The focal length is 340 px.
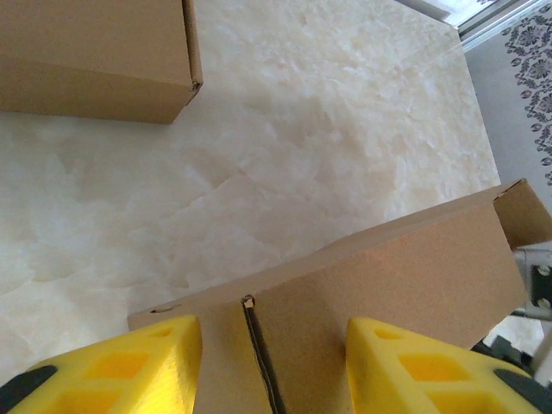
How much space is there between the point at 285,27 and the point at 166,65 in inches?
7.24

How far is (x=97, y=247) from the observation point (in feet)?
0.662

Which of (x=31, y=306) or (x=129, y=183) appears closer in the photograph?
(x=31, y=306)

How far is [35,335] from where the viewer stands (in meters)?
0.176

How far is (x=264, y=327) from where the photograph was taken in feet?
0.266

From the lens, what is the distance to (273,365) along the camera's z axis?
3.11 inches

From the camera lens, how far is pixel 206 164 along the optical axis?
0.254 m

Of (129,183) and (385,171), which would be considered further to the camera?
(385,171)

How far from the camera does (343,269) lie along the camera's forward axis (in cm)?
10.0

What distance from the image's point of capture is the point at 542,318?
191 millimetres

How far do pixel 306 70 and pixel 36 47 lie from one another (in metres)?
0.239

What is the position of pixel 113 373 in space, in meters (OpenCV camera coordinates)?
(-0.034, 0.035, 0.073)

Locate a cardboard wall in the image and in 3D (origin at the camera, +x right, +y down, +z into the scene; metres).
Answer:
(362, 285), at (0.027, 0.022, 0.101)

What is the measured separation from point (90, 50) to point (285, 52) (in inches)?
7.81

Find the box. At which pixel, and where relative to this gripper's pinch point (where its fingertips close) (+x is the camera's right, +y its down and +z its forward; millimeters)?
(95,52), offset (-93, -117, 82)

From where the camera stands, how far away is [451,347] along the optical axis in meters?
0.072

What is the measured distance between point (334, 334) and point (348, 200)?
25.1 cm

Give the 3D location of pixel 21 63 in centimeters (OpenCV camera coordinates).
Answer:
(-11.8, -6.9, 15.9)

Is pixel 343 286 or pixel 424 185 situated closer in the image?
pixel 343 286
